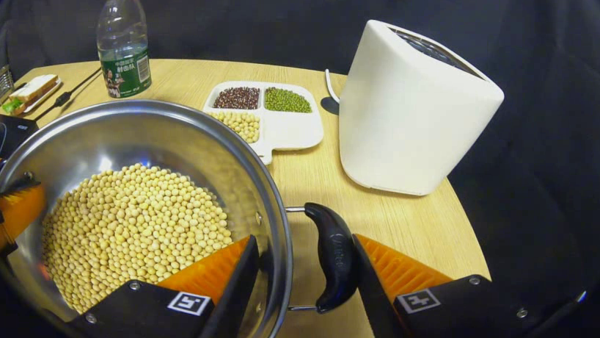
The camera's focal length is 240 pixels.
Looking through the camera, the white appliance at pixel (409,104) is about 16.6 centimeters away.
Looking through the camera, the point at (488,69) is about 42.3 centimeters away.
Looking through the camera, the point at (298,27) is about 43.4 centimeters away.
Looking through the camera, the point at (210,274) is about 9.7 centimeters away.
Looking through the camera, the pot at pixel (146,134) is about 17.5 centimeters away.
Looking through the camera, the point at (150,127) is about 17.1 centimeters away.
